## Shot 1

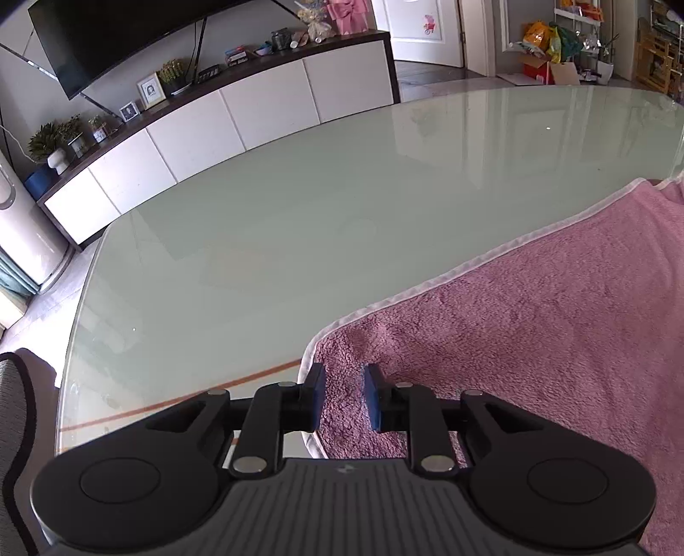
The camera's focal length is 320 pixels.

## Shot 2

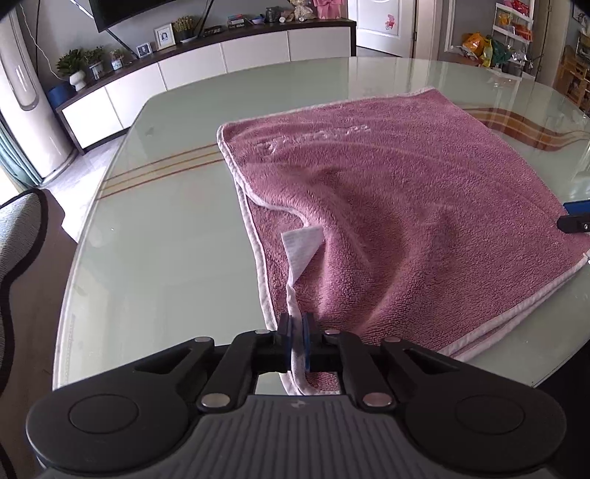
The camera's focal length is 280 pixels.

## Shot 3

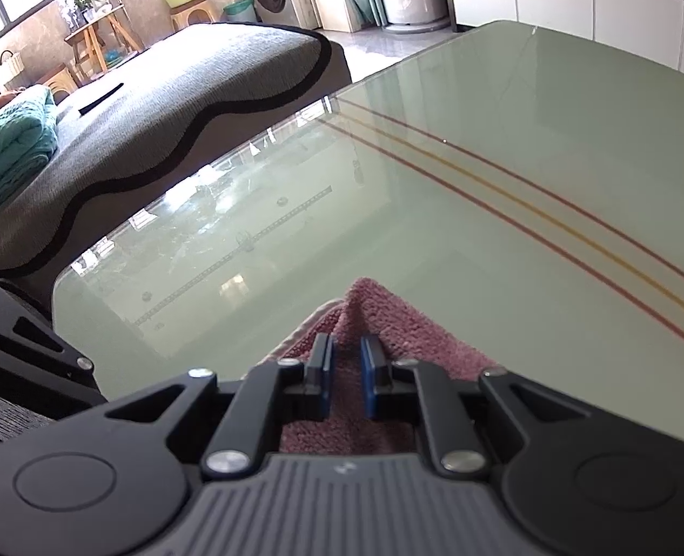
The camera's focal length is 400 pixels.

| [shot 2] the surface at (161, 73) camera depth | 46.5 in |
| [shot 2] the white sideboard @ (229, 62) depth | 48.9 in |
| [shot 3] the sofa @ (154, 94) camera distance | 28.4 in |
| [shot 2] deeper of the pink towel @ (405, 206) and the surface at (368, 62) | the surface at (368, 62) |
